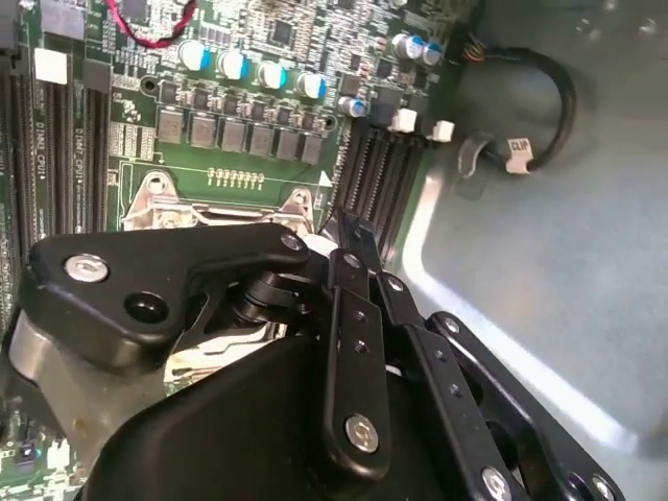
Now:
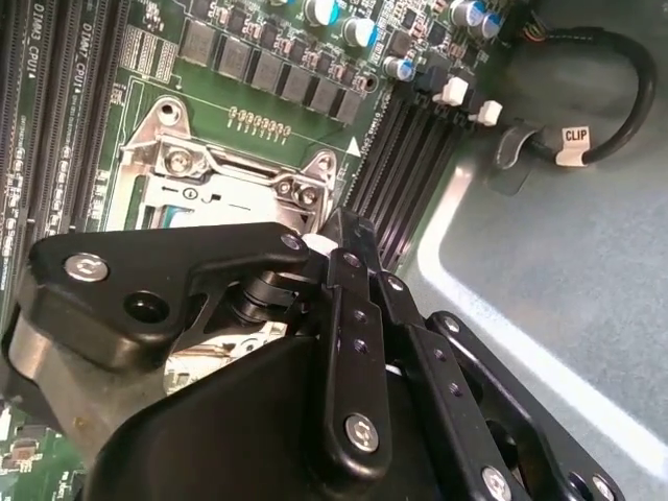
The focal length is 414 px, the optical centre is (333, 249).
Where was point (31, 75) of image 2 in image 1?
[42, 177]
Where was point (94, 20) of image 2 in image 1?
[84, 124]
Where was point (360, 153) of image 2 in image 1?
[332, 184]
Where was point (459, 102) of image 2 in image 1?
[411, 129]
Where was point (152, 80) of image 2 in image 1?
[139, 161]
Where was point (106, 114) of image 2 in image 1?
[106, 195]
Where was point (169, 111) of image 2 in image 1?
[157, 182]
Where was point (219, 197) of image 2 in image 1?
hidden
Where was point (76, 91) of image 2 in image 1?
[79, 181]
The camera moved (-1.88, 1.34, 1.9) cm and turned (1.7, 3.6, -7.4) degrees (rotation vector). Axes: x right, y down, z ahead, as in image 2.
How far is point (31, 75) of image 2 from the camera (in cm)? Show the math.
Same point in image 1: (42, 177)
Lens distortion: small
With the camera's turn undone = (42, 177) rotated by (-1.7, -3.6, 7.4) degrees = (15, 146)
Disparity in y = 146 - 75 = 71 px
Pixels from centre = 146 - 249 = -103 px
Depth = (focal length * move down - pixels from centre * move ahead) / disparity = (414 * 1.34 - (-103) * 1.9) / 71 = (554.76 - (-195.7)) / 71 = 750.46 / 71 = 10.6 cm
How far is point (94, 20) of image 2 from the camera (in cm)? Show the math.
Same point in image 1: (84, 124)
Lens distortion: small
With the camera's turn undone = (84, 124) rotated by (-1.7, -3.6, 7.4) degrees = (68, 99)
Disparity in y = 99 - 20 = 79 px
Pixels from centre = 99 - 249 = -150 px
Depth = (focal length * move down - pixels from centre * move ahead) / disparity = (414 * 1.34 - (-150) * 1.9) / 79 = (554.76 - (-285)) / 79 = 839.76 / 79 = 10.6 cm
